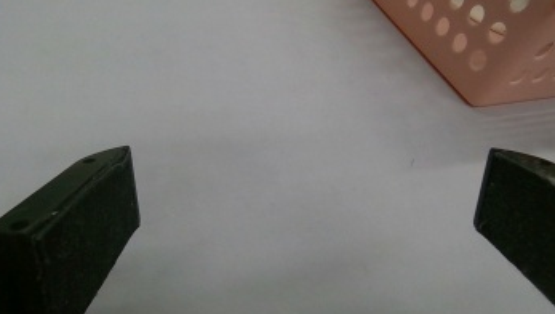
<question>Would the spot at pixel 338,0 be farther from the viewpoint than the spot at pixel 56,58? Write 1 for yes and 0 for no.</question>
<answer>1</answer>
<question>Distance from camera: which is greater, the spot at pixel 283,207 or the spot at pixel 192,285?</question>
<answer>The spot at pixel 283,207.</answer>
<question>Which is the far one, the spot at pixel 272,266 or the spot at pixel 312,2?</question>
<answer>The spot at pixel 312,2.</answer>
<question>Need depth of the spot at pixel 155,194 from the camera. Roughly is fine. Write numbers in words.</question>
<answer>Fourteen centimetres.</answer>
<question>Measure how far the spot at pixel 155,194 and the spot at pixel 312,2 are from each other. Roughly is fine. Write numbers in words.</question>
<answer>Eighteen centimetres.</answer>
